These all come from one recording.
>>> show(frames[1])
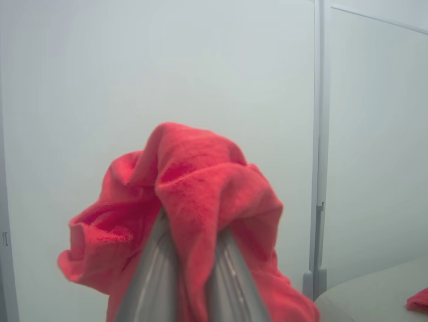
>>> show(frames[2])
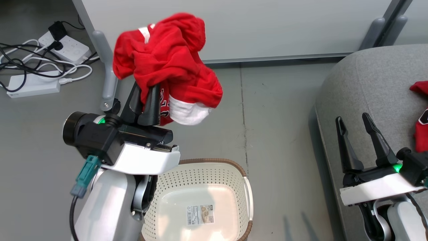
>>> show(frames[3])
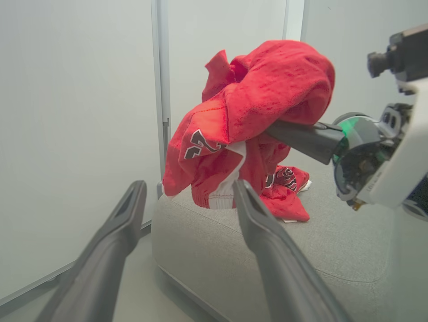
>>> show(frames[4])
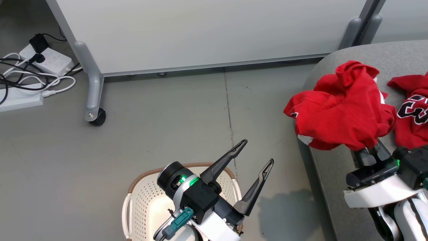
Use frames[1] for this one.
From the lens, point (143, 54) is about 507 mm away.
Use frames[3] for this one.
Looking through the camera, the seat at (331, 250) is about 384 mm away.
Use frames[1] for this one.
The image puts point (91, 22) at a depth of 452 mm.
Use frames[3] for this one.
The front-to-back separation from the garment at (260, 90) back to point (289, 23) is 1086 mm.
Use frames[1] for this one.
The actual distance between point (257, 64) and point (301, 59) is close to 161 mm.
